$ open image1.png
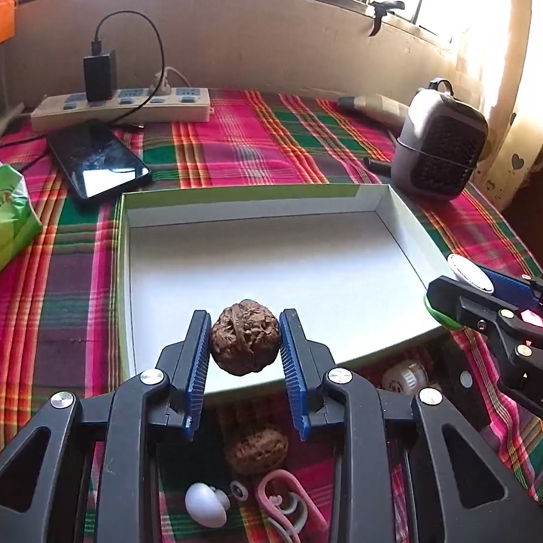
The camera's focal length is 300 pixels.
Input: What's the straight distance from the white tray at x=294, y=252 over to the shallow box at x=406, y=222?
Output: 11.3 centimeters.
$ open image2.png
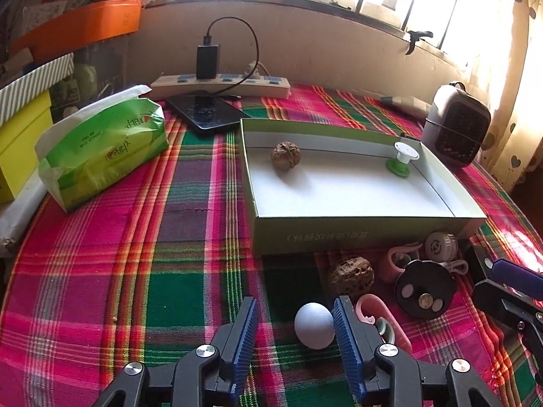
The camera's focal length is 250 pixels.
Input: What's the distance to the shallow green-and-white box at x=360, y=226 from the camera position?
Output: 16.2 centimeters.
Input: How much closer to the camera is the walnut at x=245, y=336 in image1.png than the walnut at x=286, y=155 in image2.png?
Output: 11.4 centimeters.
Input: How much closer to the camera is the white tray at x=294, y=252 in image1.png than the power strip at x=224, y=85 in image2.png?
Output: 11.3 centimeters.
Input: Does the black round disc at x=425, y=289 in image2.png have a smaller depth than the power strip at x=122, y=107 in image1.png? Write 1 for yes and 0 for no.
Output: 1
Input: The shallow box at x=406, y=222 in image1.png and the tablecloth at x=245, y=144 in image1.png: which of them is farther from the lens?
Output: The tablecloth.
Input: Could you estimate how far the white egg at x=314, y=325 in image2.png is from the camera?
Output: 12.0 centimeters.
